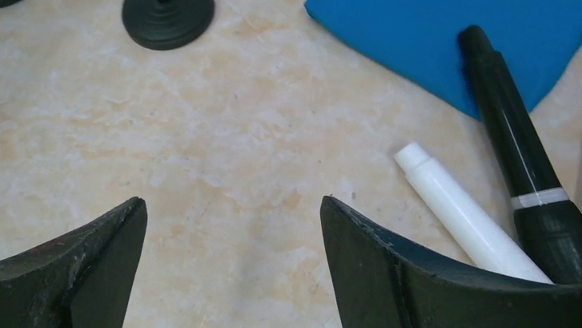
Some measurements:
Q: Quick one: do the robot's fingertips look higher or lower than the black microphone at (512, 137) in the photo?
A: lower
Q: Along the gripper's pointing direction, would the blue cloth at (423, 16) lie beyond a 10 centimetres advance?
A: yes
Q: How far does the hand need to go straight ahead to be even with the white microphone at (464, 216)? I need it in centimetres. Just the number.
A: 6.1
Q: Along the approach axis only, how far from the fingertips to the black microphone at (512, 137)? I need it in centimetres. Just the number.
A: 11.7
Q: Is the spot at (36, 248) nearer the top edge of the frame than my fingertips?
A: no
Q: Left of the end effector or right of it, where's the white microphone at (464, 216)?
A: right
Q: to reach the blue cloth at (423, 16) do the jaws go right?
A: yes
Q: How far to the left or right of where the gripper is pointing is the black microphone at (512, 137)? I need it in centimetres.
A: right 23.3
